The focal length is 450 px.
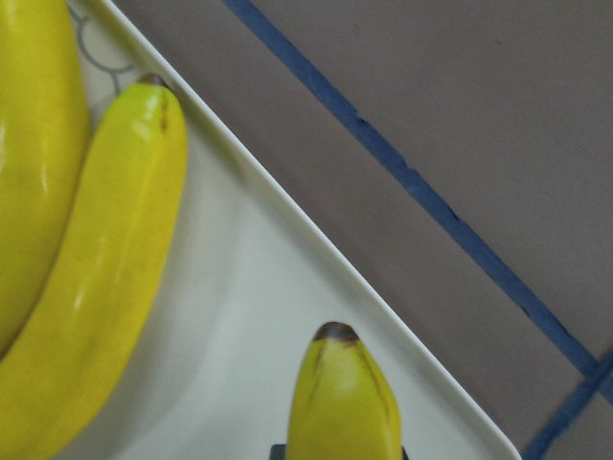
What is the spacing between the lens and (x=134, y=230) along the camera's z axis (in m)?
0.168

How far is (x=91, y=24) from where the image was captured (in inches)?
7.96

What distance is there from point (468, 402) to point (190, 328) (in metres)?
0.128

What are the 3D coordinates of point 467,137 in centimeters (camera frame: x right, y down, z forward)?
(7.8, -4.6, 21.5)

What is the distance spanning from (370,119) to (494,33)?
7.7cm

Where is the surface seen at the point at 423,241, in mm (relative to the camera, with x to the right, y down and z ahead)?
(55, 4, 210)

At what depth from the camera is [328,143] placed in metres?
0.209

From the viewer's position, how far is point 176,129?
17.9 cm

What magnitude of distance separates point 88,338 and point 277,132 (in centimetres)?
11.7

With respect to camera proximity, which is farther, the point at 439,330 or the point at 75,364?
the point at 439,330

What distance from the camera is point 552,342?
0.695ft

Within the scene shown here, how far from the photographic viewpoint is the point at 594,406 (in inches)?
8.32

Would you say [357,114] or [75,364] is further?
[357,114]

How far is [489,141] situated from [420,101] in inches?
1.53

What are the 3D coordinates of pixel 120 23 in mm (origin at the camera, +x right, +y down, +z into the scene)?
(-84, -94, 200)

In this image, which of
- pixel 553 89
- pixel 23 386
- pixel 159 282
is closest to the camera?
pixel 23 386

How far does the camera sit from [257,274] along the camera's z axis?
0.658 ft

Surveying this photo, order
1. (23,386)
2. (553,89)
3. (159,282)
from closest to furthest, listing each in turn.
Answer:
(23,386) → (159,282) → (553,89)

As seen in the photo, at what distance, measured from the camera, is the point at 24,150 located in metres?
0.167

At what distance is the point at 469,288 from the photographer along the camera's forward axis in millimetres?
210

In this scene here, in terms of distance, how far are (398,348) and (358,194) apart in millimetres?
73

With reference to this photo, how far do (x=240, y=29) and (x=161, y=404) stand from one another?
0.174m
